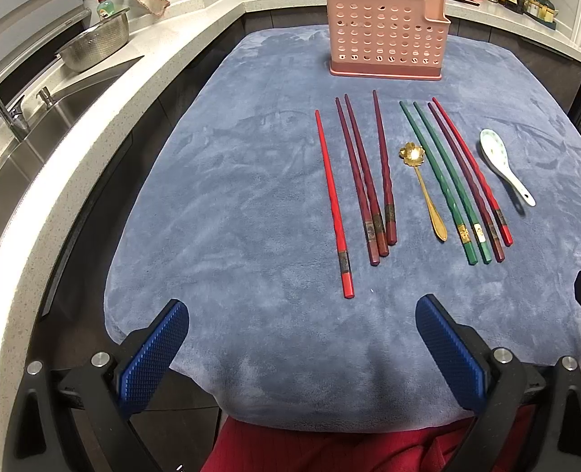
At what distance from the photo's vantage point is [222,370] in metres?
0.20

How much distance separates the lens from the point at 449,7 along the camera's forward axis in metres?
0.50

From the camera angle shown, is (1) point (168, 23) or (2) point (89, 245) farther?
(1) point (168, 23)

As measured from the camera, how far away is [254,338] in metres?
0.21

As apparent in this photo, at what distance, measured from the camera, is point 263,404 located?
0.19 m

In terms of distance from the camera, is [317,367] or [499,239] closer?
[317,367]

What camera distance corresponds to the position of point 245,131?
1.093 feet

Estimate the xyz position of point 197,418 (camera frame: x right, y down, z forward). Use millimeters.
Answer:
(-241, 472, 572)

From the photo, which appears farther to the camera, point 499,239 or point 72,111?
point 72,111

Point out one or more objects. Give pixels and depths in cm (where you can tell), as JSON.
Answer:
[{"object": "steel sink", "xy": [28, 141]}, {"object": "white ceramic spoon", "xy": [504, 166], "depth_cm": 24.0}, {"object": "blue-grey cloth", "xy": [231, 195], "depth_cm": 28.2}, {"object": "metal bowl", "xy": [96, 46], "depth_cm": 49.2}, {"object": "gold flower spoon", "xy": [423, 191], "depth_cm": 25.1}, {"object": "pink perforated utensil holder", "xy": [387, 39], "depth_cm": 30.4}]

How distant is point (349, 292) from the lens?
0.692ft

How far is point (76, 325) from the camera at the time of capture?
10.43 inches

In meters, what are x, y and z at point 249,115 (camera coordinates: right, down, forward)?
(-0.057, -0.162, 0.349)

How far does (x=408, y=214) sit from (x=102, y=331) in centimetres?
41.8

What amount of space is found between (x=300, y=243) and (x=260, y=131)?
0.17m

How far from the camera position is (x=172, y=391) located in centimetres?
54.0

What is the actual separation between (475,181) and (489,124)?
0.412 feet

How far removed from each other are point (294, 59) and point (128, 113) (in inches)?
11.67
